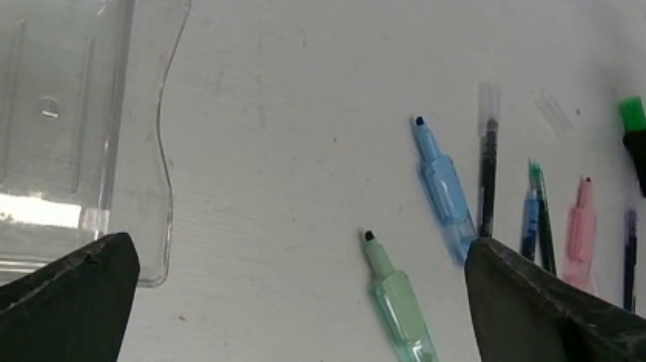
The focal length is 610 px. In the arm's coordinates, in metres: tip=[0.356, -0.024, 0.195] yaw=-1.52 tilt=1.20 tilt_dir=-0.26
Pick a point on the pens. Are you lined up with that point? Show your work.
Pens: pixel (486, 176)
Where the gripper would land if lowered vertically: (83, 276)
Gap right in the picture ≈ 0.292 m
Gap up in the picture ≈ 0.086 m
Picture right, in the arm's axes = (cos(yaw), sin(yaw)) = (cos(-1.52), sin(-1.52)) = (0.051, -0.999)
Picture up, in the arm's axes = (-sin(yaw), cos(yaw)) = (0.999, 0.051)
Move = gap right × picture right + gap up × picture up = 0.292 × (0.051, -0.999) + 0.086 × (0.999, 0.051) = (0.101, -0.287) m
Target = tip + move = (0.356, -0.024) + (0.101, -0.287) = (0.457, -0.311) m
Distance to move = √(0.101² + (-0.287)²) = 0.304 m
Lined up (within 0.02 m)? 0.304 ≥ 0.02, so no
